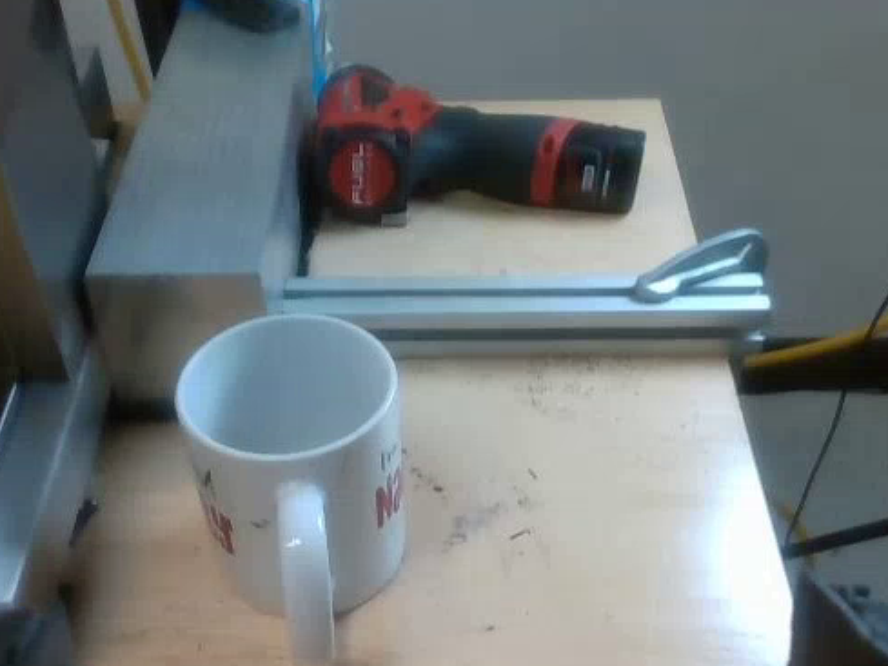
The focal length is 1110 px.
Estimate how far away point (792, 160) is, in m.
1.411
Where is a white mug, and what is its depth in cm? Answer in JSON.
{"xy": [293, 472], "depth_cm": 38.7}
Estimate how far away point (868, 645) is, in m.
0.091
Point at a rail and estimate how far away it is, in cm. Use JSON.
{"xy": [525, 305], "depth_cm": 55.7}
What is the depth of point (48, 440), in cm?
45.0
